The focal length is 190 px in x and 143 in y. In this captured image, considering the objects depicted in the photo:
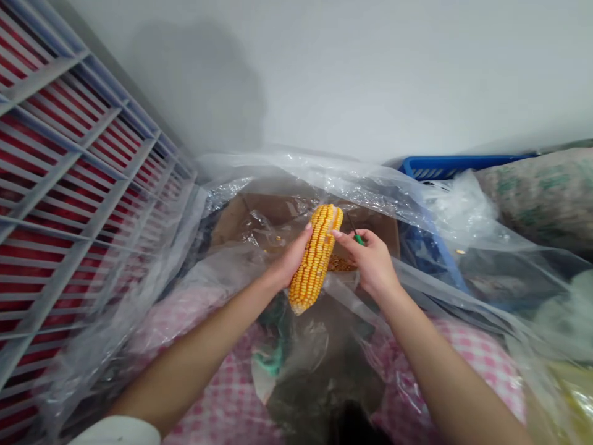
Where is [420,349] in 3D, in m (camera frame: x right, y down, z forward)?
(0.128, 0.173, 0.192)

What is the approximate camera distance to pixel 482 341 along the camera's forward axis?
0.22 meters

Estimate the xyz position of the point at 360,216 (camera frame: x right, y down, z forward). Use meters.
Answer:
(0.180, -0.022, 0.530)

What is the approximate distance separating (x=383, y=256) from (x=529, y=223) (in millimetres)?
369

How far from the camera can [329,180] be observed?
0.33 m

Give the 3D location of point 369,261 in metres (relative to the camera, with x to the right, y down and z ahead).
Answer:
(0.090, 0.064, 0.234)

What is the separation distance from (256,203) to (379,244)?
16.41 inches

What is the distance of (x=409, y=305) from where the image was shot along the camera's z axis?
0.21 meters

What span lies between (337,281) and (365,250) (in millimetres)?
198

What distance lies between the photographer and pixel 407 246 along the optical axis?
390mm

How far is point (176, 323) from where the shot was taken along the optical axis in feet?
0.84

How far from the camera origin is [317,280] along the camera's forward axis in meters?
0.26

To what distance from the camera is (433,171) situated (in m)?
0.52

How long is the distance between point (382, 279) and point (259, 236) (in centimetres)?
33.6

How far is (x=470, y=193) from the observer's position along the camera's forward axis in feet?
1.32

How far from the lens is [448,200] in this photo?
41.2 cm
